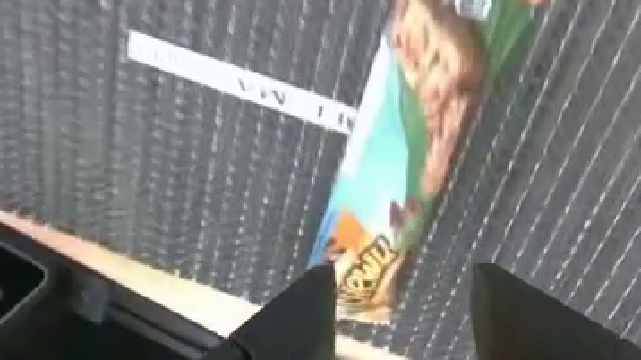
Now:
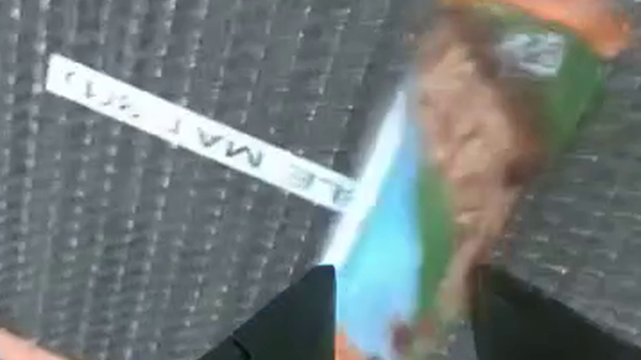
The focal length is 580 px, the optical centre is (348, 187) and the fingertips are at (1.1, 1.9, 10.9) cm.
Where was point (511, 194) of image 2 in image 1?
[463, 101]
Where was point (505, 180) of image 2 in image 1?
[459, 91]
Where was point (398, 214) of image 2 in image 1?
[386, 127]
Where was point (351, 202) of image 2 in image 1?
[353, 126]
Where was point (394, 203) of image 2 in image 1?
[383, 120]
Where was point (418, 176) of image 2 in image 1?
[398, 97]
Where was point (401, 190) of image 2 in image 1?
[384, 109]
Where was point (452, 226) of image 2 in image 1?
[425, 130]
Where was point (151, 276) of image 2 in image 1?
[211, 196]
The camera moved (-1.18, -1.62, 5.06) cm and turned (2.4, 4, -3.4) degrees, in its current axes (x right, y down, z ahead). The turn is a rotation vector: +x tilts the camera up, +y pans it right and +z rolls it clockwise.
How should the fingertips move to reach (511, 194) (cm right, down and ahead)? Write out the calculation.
Match in image 1: (463, 101)
Lens distortion: small
Without the rotation = (463, 101) rotated by (-2.4, -4, 3.4) degrees = (425, 132)
Parallax in x = 425 - 511 = -86 px
Pixels from centre = 425 - 348 = 77 px
Depth = (focal length * move right - pixels from centre * move ahead) / parallax = (580 * (-1.18) - 77 * 5.06) / (-86) = (-684.4 - 389.62) / (-86) = -1074.02 / (-86) = 12.5 cm
Right of the camera = (x - centre x) * depth / focal length = (511 - 348) * 12.5 / 580 = 3.5 cm
Down from the camera = (y - centre y) * depth / focal length = (194 - 187) * 12.5 / 580 = 0.2 cm
Offset = (right, down, depth) - fingertips = (3.5, 0.2, 12.5) - (1.1, 1.9, 10.9) = (2.4, -1.7, 1.6) cm
Between the fingers? no
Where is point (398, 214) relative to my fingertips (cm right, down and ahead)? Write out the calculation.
Match in image 1: (386, 127)
Lens distortion: small
Without the rotation = (386, 127) rotated by (-2.4, -4, 3.4) degrees = (348, 153)
Parallax in y = 153 - 214 = -61 px
Pixels from centre = 153 - 187 = -34 px
Depth = (focal length * move down - pixels from centre * move ahead) / parallax = (580 * (-1.62) - (-34) * 5.06) / (-61) = (-939.6 - (-172.04)) / (-61) = -767.56 / (-61) = 12.6 cm
Right of the camera = (x - centre x) * depth / focal length = (398 - 348) * 12.6 / 580 = 1.1 cm
Down from the camera = (y - centre y) * depth / focal length = (214 - 187) * 12.6 / 580 = 0.6 cm
Offset = (right, down, depth) - fingertips = (1.1, 0.6, 12.6) - (1.1, 1.9, 10.9) = (0.0, -1.3, 1.7) cm
Between the fingers? no
